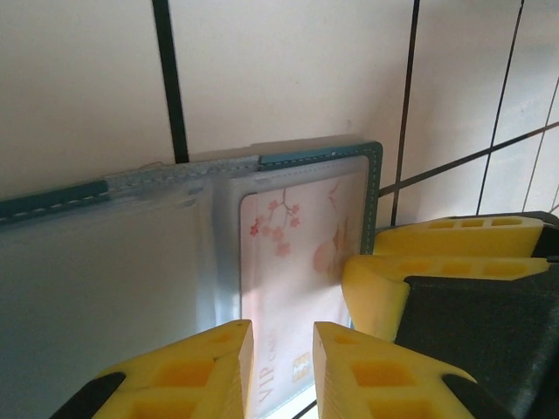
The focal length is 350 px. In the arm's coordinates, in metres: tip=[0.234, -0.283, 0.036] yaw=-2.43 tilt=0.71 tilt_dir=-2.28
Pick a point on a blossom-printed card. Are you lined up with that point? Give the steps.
Blossom-printed card: pixel (301, 229)
Going straight down, the gripper lands at: (238, 301)
Gap right in the image ≈ 0.026 m
Gap up in the image ≈ 0.017 m
Image right, in the arm's axes = (cos(yaw), sin(yaw)) = (cos(-2.43), sin(-2.43)) = (-0.757, -0.653)
Image up, in the arm's axes = (-sin(yaw), cos(yaw)) = (0.653, -0.757)
Move = gap right · image right + gap up · image up = 0.026 · (-0.757, -0.653) + 0.017 · (0.653, -0.757) = (-0.009, -0.030) m
Target = tip + move = (0.234, -0.283) + (-0.009, -0.030) = (0.225, -0.313) m
Distance to move = √((-0.009)² + (-0.030)²) = 0.031 m
Lined up (within 0.02 m)? 0.031 ≥ 0.02, so no
